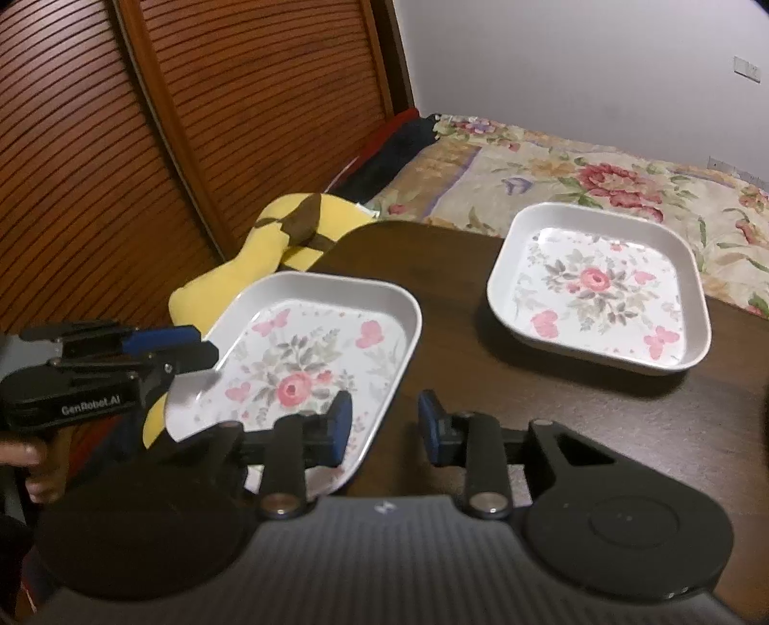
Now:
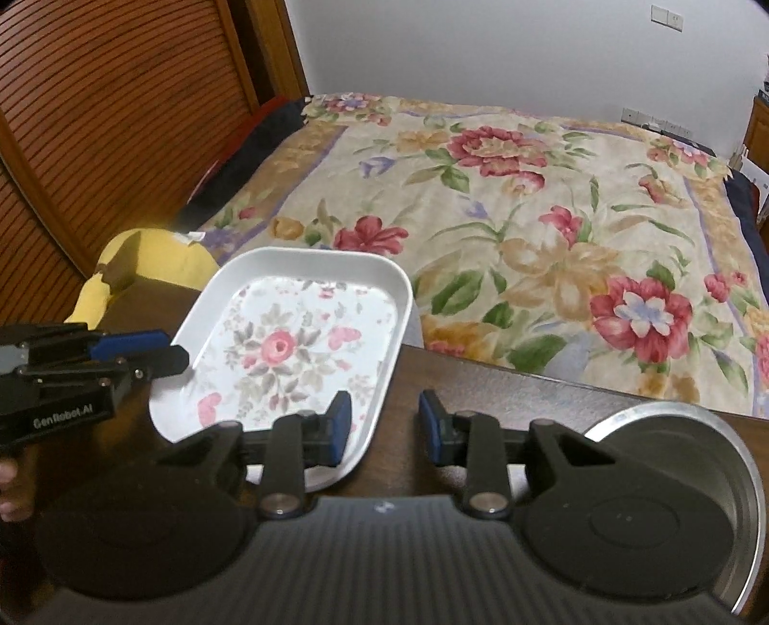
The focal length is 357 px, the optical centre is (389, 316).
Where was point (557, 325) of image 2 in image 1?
hidden
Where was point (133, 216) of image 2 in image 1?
[272, 192]
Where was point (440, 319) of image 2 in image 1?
hidden
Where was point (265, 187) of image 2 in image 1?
[411, 189]
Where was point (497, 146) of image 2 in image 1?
[618, 181]
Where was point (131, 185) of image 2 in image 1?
[275, 162]
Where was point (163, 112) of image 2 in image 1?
[311, 99]
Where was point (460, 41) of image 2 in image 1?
[565, 81]
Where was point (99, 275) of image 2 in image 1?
[276, 224]
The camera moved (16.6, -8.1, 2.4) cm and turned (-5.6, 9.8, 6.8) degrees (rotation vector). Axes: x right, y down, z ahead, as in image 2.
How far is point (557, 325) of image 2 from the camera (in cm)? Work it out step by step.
In image 1: hidden, so can't triangulate
Estimated depth ≈ 48.7 cm
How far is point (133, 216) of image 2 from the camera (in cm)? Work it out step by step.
In image 1: (272, 192)
Lens distortion: too large to triangulate
Estimated depth ≈ 63.9 cm
